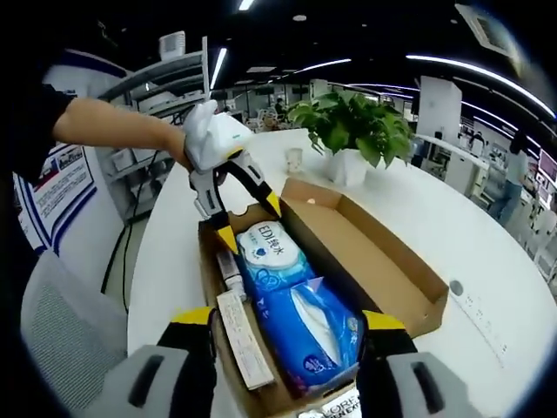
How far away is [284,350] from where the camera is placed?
0.530 ft

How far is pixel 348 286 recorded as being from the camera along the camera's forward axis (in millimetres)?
194

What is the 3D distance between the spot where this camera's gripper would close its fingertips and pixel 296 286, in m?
0.096

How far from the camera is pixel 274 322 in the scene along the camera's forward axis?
188mm

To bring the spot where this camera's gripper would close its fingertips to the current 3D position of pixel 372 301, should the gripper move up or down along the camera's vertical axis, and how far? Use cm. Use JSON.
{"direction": "down", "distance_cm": 2.3}

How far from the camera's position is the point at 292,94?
17.029ft

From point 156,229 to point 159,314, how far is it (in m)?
0.282

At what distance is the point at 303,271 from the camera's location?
0.799ft

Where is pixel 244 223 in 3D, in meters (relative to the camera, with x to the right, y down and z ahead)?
(-0.075, -0.004, 0.324)

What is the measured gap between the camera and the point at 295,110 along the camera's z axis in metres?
0.484

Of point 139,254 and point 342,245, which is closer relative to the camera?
point 342,245

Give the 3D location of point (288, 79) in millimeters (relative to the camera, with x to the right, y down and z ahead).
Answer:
(66, -5017, 4841)

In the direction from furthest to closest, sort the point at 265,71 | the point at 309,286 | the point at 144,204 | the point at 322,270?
the point at 265,71
the point at 144,204
the point at 322,270
the point at 309,286

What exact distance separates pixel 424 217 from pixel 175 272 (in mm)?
630

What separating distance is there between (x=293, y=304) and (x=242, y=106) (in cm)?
657.1

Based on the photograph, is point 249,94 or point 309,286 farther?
point 249,94

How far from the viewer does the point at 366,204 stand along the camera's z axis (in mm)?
470

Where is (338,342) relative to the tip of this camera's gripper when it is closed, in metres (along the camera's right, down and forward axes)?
(0.042, 0.066, 0.030)

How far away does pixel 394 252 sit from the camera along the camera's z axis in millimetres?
286

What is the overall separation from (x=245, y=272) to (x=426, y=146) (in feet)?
14.020

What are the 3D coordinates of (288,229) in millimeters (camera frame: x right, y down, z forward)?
(3, 7, 318)

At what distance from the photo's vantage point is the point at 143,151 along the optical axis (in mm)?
1465

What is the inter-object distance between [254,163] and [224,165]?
0.045m

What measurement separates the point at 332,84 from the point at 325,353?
713.2 cm

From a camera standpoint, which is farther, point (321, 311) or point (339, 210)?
point (339, 210)

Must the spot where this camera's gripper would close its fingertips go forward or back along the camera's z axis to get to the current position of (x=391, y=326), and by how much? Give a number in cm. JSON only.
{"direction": "back", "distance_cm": 5.4}

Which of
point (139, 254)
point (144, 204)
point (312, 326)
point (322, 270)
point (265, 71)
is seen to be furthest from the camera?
point (265, 71)
